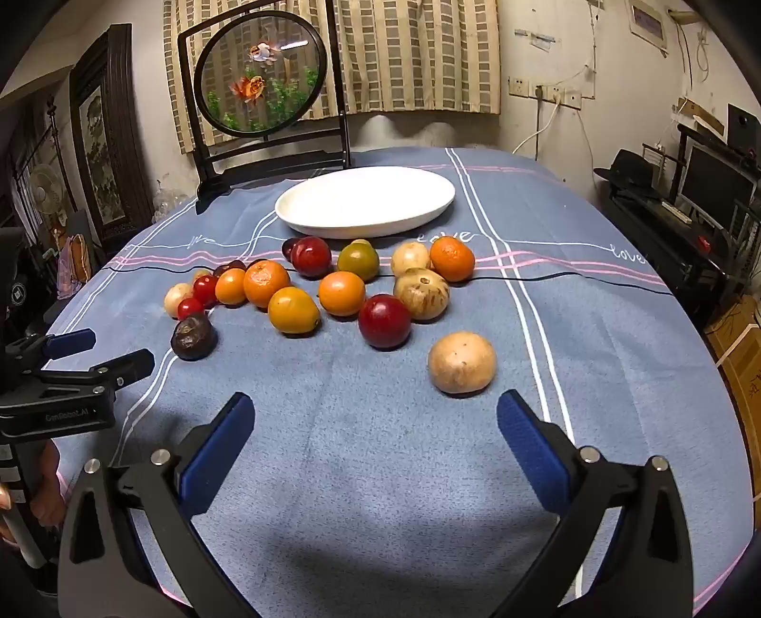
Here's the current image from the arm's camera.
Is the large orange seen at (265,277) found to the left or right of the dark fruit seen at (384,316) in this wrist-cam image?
left
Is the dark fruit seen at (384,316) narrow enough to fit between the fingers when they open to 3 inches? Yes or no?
yes
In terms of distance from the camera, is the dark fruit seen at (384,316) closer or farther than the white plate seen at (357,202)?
closer
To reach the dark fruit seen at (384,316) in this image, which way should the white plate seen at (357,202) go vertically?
down
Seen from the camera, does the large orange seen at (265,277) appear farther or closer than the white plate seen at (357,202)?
closer
